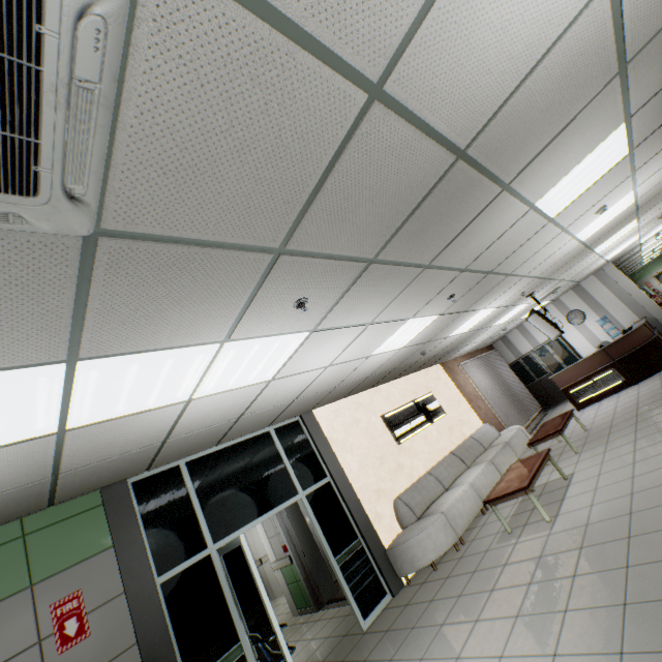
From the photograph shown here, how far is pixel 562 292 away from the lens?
39.0 ft

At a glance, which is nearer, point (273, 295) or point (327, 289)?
point (273, 295)

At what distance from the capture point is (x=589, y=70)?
222 centimetres

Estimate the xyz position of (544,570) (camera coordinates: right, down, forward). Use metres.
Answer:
(2.38, 2.67, 3.70)

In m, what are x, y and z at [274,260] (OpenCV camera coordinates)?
(-0.37, -0.47, 2.20)

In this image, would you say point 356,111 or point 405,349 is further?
point 405,349

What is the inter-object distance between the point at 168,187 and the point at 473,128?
1.87 meters

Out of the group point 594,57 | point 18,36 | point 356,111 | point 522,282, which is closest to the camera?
point 18,36

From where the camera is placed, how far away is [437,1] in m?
1.35

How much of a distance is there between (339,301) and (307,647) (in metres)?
5.90

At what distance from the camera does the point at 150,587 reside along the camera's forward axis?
382cm

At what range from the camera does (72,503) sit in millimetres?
3912

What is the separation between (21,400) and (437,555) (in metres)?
5.85

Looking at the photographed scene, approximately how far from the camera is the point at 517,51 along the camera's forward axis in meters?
1.77

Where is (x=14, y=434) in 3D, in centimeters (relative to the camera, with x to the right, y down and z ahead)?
(-220, 73, 231)

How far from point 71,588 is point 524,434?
988cm

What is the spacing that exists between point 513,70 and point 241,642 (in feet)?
19.7

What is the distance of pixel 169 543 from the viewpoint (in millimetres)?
4203

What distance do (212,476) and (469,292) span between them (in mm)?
4913

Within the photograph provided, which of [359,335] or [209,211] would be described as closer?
[209,211]

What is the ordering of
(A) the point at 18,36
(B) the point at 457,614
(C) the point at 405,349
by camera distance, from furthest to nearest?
(C) the point at 405,349 → (B) the point at 457,614 → (A) the point at 18,36

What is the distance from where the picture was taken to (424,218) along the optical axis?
8.94 ft

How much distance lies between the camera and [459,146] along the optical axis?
7.17ft
